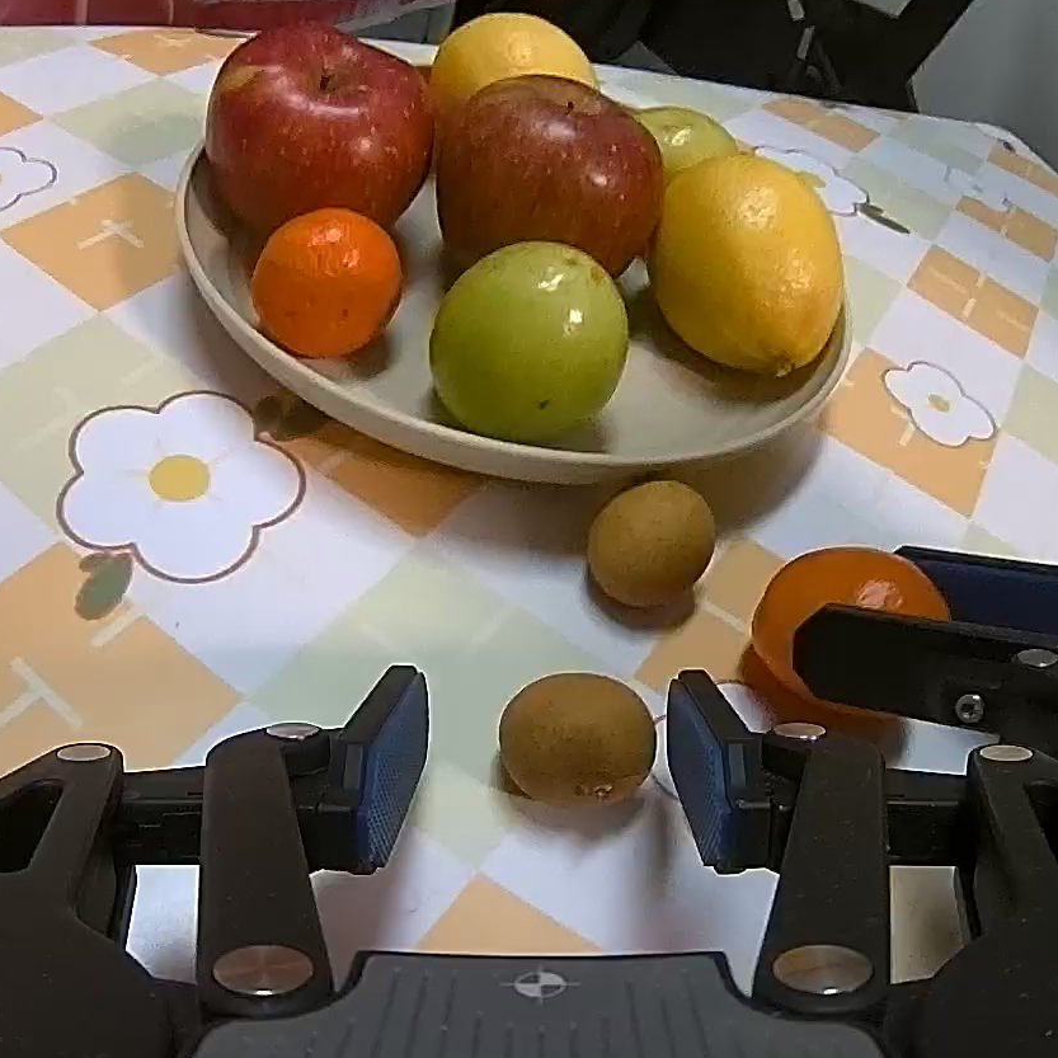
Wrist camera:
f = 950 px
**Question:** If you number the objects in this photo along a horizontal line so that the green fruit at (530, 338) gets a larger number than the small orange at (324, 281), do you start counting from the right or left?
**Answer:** Left

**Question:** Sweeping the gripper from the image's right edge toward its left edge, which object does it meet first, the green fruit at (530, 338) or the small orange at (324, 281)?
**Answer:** The green fruit

